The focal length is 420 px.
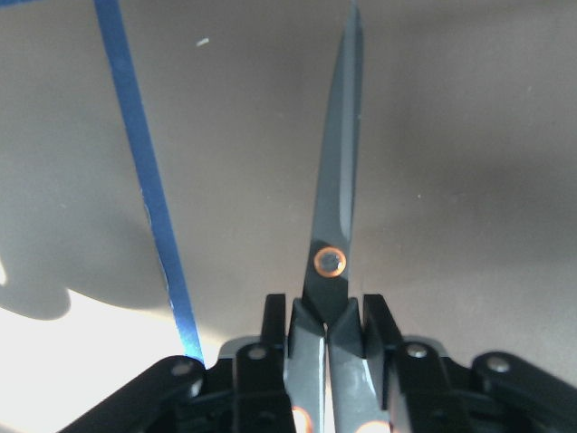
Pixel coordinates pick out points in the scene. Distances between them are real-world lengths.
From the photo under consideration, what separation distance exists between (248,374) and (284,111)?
106 millimetres

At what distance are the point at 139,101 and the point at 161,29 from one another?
0.030m

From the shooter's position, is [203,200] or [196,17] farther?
[203,200]

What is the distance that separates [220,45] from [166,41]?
22 millimetres

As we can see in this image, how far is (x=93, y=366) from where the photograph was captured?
0.709 feet

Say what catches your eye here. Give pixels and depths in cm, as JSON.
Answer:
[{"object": "dark blades", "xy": [336, 216], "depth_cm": 13.9}]

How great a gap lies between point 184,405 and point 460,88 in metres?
0.145

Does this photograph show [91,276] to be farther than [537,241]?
Yes

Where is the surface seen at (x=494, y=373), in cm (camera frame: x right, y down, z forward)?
(4.9, 3.7, 10.0)

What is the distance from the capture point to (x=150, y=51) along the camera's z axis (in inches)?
6.68

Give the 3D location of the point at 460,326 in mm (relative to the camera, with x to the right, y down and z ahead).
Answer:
(78, 50, 191)

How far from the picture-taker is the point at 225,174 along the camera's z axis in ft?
0.593

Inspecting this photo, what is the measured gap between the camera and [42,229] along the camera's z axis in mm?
197

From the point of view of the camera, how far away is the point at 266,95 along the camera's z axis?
170 millimetres

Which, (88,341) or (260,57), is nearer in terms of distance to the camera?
(260,57)

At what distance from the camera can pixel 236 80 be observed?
16.9 cm

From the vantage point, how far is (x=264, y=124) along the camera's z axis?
17.3 cm

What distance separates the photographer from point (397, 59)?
0.529 feet
